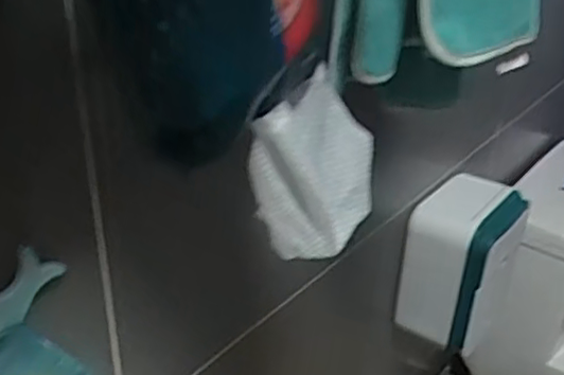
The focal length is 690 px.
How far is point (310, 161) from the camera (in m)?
0.435
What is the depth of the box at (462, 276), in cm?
97.6
